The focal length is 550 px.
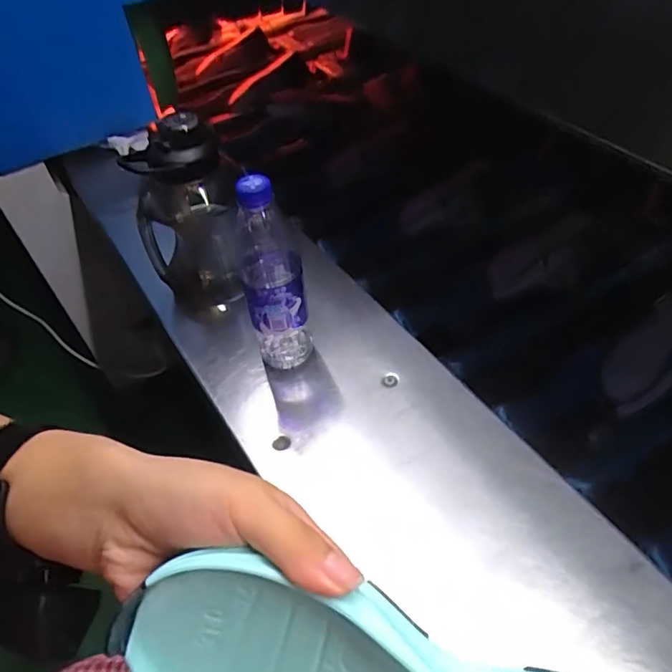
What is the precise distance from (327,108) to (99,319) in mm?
744

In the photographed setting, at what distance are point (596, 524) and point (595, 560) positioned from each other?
0.032m

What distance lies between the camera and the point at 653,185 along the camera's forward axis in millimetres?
756

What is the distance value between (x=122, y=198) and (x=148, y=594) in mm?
736

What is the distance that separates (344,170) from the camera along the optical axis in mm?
908

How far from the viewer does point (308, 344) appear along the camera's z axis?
62.6cm

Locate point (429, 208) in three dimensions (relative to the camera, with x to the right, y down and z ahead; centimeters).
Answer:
(13.8, -18.8, 80.5)

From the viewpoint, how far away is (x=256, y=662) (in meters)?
0.220

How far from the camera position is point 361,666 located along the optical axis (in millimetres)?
212

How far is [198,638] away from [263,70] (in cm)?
108.6

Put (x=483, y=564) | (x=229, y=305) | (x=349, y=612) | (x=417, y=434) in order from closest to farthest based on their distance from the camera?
(x=349, y=612) → (x=483, y=564) → (x=417, y=434) → (x=229, y=305)

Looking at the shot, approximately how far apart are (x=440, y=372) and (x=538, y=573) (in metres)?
0.218

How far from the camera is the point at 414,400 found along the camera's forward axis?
1.897 ft

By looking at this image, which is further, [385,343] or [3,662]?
[3,662]

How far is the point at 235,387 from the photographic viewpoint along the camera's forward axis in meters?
0.623

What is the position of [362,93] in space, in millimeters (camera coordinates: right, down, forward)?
(49, -441, 994)

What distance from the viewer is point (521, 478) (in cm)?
50.9

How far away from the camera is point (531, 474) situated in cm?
51.0

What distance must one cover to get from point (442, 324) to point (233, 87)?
2.345 feet

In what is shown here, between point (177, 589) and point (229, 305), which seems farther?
point (229, 305)

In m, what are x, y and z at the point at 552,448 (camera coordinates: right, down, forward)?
(0.232, 0.121, 0.586)

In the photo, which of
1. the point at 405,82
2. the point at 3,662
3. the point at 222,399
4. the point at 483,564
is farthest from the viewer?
the point at 3,662

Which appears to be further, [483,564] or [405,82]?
[405,82]
